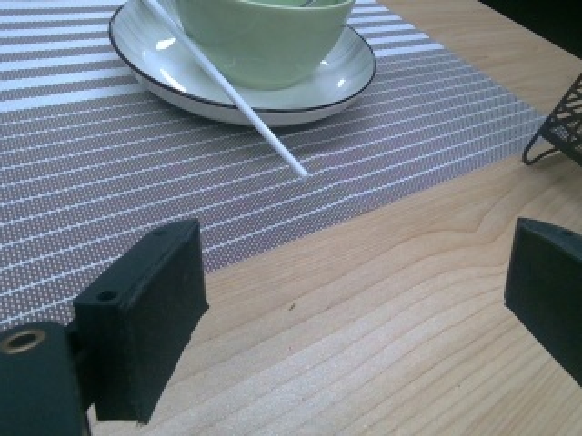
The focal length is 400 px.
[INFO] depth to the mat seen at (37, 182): 8.0 in
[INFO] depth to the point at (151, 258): 3.1 in
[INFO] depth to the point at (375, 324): 6.9 in
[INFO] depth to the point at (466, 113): 12.3 in
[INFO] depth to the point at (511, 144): 11.6 in
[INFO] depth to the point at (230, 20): 8.6 in
